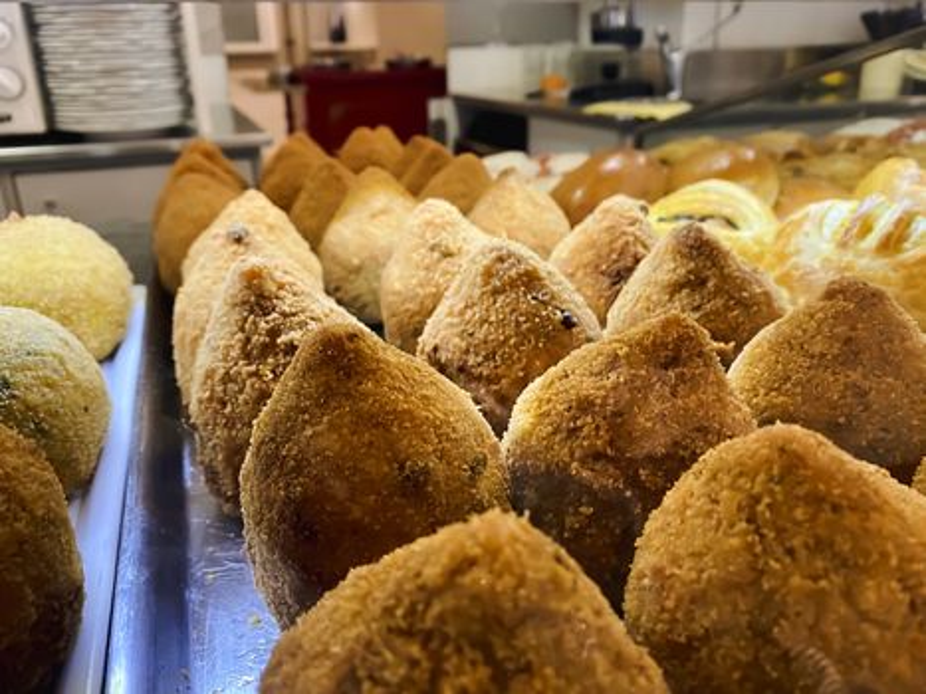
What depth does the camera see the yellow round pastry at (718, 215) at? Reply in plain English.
It's roughly 755 millimetres from the lens.
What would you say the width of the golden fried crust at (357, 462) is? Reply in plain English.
I'd say 89 millimetres.
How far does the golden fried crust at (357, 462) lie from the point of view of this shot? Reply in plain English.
The camera is 456 millimetres from the golden fried crust at (357, 462).
